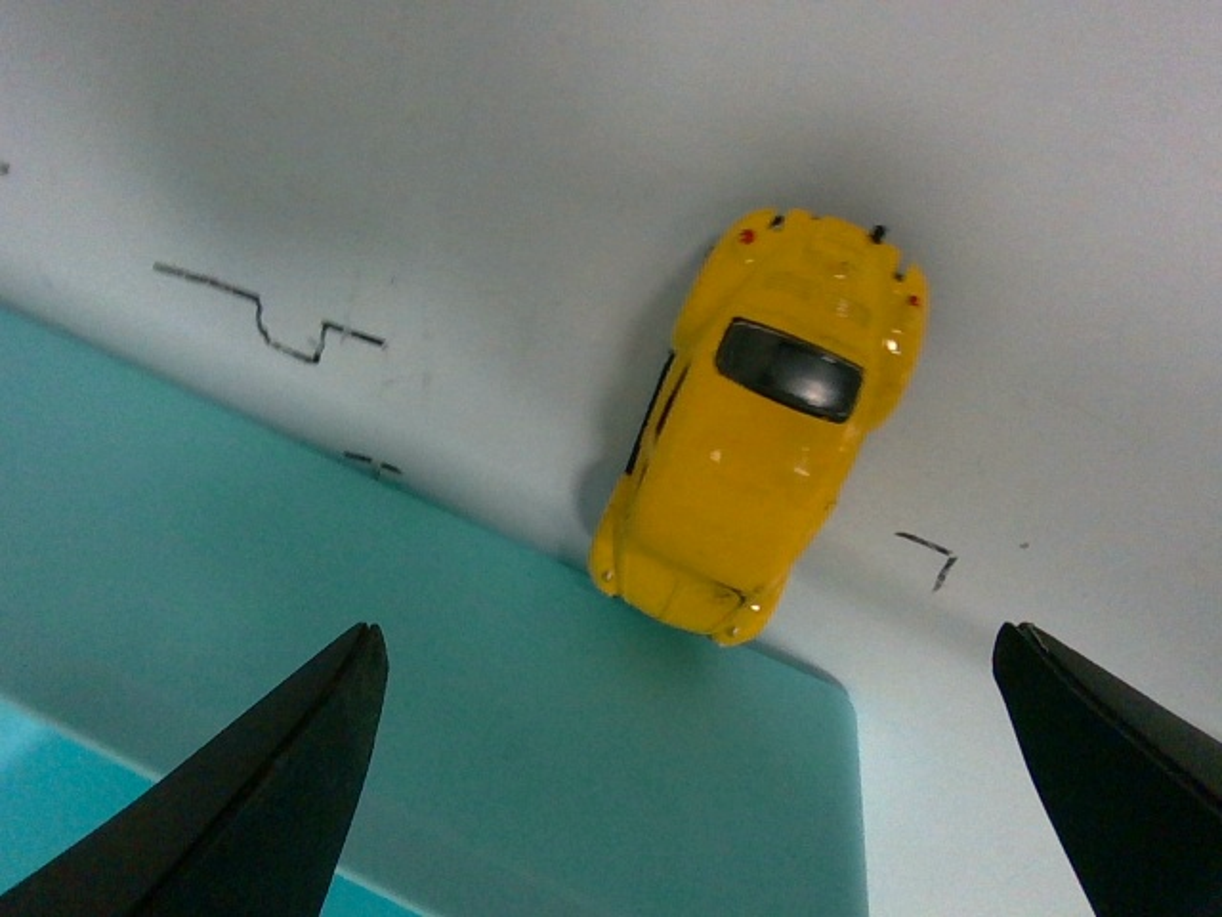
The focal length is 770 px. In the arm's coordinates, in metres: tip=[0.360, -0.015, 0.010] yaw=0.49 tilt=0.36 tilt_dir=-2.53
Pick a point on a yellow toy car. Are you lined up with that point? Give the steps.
Yellow toy car: at (764, 430)
Spot straight below the gripper: (752, 449)
Gap right in the picture ~ 0.002 m
Gap up in the picture ~ 0.004 m
Picture right, in the arm's axes = (cos(yaw), sin(yaw)) = (cos(0.49), sin(0.49)) = (0.882, 0.471)
Picture up, in the arm's axes = (-sin(yaw), cos(yaw)) = (-0.471, 0.882)
Move = gap right * picture right + gap up * picture up = 0.002 * (0.882, 0.471) + 0.004 * (-0.471, 0.882) = (0.000, 0.004) m
New position = tip + move = (0.360, -0.015) + (0.000, 0.004) = (0.360, -0.011) m
Length of the move = sqrt(0.000**2 + 0.004**2) = 0.004 m
Lined up (within 0.02 m)? 0.004 < 0.02, so yes
